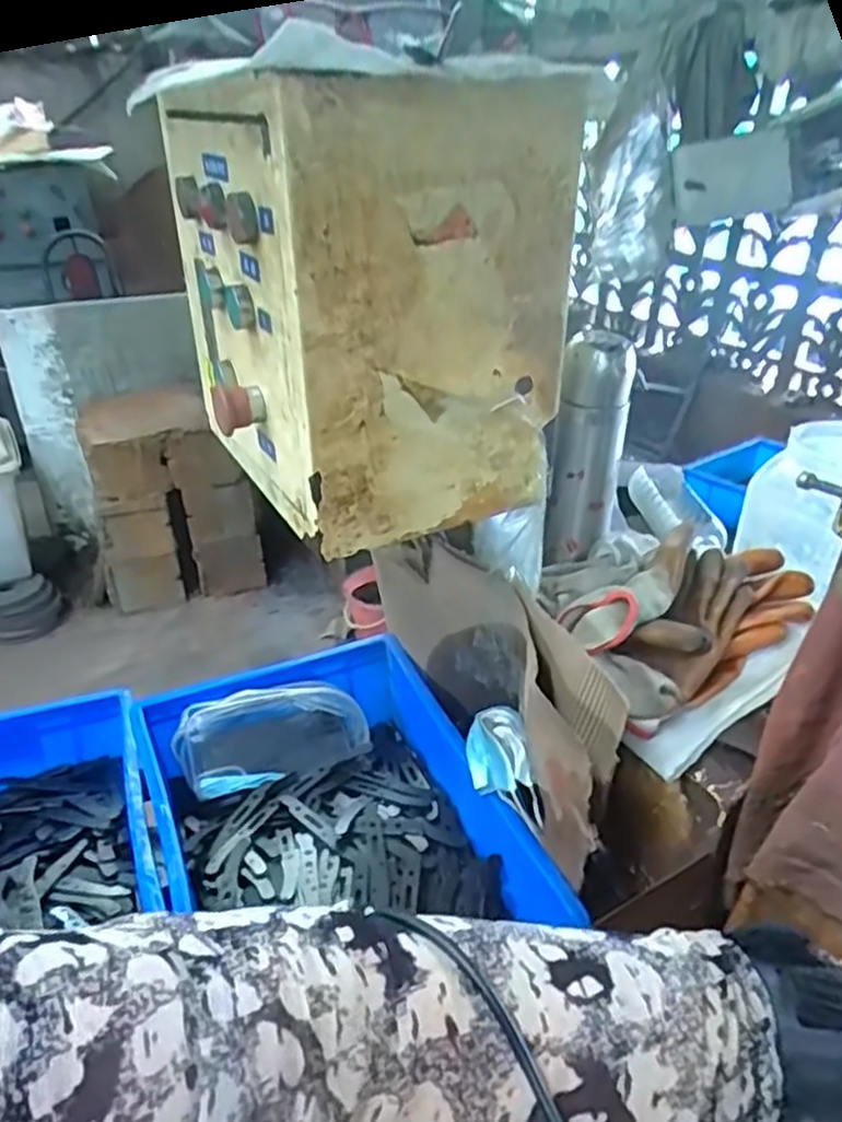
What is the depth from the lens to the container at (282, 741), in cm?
83.3
